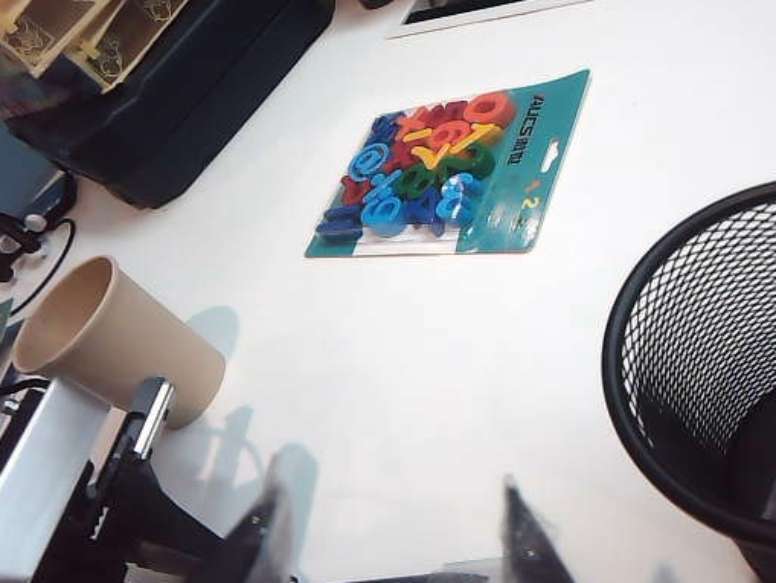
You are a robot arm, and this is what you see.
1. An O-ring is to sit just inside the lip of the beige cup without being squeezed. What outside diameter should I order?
70 millimetres
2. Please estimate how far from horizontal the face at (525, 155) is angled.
1 deg
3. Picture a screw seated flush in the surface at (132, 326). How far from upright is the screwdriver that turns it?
79 deg
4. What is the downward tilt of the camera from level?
38 deg
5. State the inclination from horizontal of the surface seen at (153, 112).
89 deg
